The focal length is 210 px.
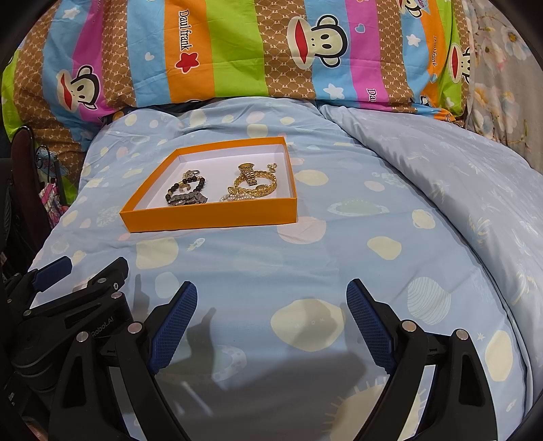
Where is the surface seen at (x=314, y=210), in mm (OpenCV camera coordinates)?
(46, -20, 230)

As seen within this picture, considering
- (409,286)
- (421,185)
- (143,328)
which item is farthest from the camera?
(421,185)

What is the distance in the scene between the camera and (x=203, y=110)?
0.503 metres

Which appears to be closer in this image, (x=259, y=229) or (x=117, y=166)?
(x=259, y=229)

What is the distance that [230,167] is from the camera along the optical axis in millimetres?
331

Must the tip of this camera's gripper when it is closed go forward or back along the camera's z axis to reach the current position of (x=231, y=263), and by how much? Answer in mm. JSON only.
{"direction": "forward", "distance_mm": 49}

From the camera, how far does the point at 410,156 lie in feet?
0.917

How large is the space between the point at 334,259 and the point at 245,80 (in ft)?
1.827

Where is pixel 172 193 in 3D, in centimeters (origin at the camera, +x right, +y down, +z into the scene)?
(-14.7, -5.2, 28.1)

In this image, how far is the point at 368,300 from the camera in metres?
0.084

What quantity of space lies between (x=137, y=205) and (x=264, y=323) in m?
0.223

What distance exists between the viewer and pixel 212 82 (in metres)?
0.463

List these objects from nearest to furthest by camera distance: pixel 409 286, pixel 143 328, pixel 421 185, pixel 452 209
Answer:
pixel 143 328, pixel 409 286, pixel 452 209, pixel 421 185

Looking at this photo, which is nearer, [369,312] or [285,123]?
[369,312]

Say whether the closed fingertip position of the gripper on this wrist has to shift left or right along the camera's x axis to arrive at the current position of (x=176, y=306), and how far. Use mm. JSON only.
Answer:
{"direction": "left", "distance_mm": 44}

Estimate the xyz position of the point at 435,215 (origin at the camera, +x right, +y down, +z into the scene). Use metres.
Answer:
(0.211, -0.017, 0.213)

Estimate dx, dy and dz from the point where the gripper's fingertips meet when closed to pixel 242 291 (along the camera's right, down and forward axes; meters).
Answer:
(-0.024, 0.012, 0.028)

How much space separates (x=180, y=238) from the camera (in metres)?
0.205

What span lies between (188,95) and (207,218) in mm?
482

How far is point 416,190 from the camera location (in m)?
0.258

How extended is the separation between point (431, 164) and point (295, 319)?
0.315 meters

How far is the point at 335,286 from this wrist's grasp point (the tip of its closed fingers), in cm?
5.5

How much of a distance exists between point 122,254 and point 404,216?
32.9 centimetres

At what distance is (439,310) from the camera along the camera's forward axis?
4.86 inches

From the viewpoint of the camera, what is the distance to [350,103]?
55.7cm

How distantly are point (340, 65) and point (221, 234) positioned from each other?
0.644 m

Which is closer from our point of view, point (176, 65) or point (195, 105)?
point (176, 65)
